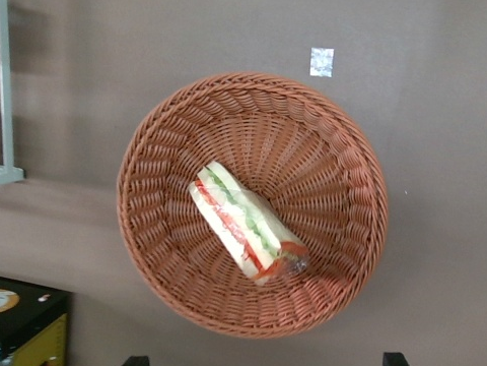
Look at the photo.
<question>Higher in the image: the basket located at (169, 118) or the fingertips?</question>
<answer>In the image, the basket located at (169, 118) appears higher than the fingertips.</answer>
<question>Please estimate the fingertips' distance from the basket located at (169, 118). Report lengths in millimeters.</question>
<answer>roughly 306 millimeters</answer>
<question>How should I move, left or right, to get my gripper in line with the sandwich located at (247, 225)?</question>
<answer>Easy: left.</answer>
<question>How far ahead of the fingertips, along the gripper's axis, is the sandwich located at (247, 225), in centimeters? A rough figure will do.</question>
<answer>23 centimeters forward.</answer>
